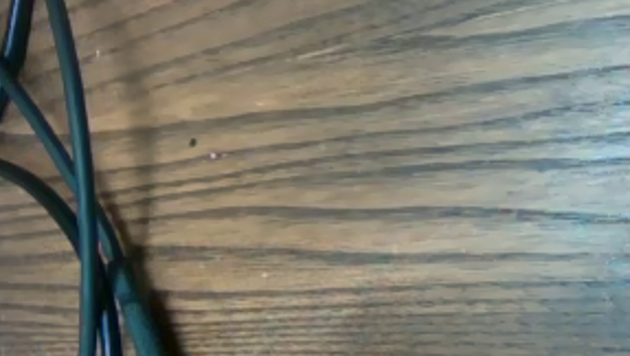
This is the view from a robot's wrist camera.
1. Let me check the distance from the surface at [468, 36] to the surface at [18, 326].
6.0 in.
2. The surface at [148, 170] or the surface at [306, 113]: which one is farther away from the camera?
The surface at [148, 170].
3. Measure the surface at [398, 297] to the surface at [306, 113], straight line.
1.8 in.
